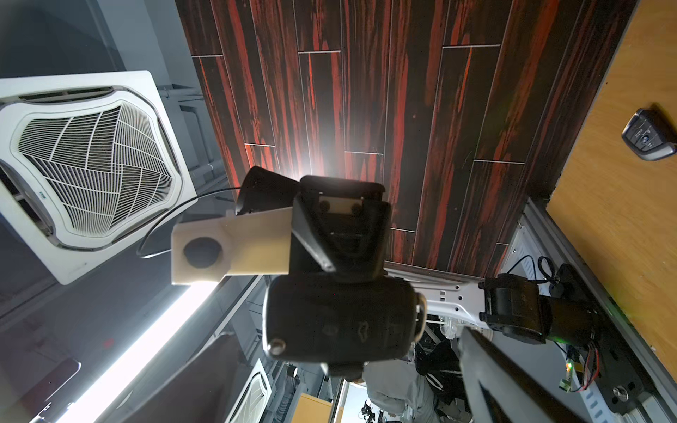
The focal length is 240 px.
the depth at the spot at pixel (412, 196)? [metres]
0.678 metres
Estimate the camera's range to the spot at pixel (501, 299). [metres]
0.361 metres
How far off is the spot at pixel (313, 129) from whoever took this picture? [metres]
0.675 metres
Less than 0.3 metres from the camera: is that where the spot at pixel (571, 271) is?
no
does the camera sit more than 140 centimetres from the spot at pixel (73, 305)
yes
